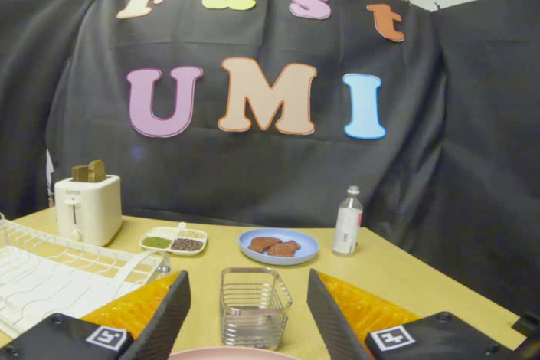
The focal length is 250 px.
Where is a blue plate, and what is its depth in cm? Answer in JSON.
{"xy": [250, 236], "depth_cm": 67.3}
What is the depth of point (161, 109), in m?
0.818
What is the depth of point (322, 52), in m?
0.840
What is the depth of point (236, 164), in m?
0.895
